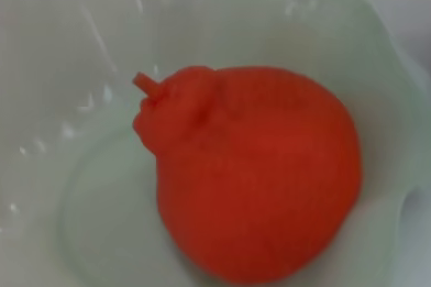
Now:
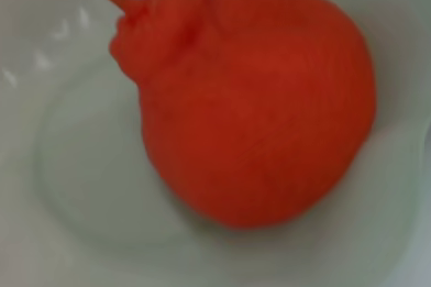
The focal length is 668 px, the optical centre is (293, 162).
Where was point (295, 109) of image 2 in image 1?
[290, 180]
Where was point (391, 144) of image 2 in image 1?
[374, 212]
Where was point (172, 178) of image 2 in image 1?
[182, 238]
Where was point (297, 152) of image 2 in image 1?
[292, 217]
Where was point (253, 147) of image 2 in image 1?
[254, 213]
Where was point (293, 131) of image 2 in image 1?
[288, 199]
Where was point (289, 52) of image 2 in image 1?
[287, 131]
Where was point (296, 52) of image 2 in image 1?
[292, 131]
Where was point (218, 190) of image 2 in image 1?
[222, 249]
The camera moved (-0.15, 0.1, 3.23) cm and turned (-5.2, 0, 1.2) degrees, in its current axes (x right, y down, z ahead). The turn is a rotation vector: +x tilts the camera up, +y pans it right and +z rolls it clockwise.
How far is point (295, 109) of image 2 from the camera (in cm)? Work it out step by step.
In image 1: (290, 180)
Lens distortion: small
Without the rotation = (290, 180) rotated by (5.2, 0, -1.2) degrees = (290, 119)
Parallax in y = 119 − 109 = 10 px
Pixels from centre = 119 − 162 = -43 px
Depth = (focal length × move down − pixels from centre × move ahead) / parallax = (668 × 0.1 − (-43) × 3.23) / 10 = (66.8 − (-138.89)) / 10 = 205.69 / 10 = 20.6 cm
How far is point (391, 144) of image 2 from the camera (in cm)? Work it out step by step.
In image 1: (374, 212)
Lens distortion: small
Without the rotation = (374, 212) rotated by (5.2, 0, -1.2) degrees = (374, 150)
Parallax in x = 374 − 391 = -17 px
Pixels from centre = 374 − 293 = 81 px
Depth = (focal length × move right − pixels from centre × move ahead) / parallax = (668 × (-0.15) − 81 × 3.23) / (-17) = (-100.2 − 261.63) / (-17) = -361.83 / (-17) = 21.3 cm
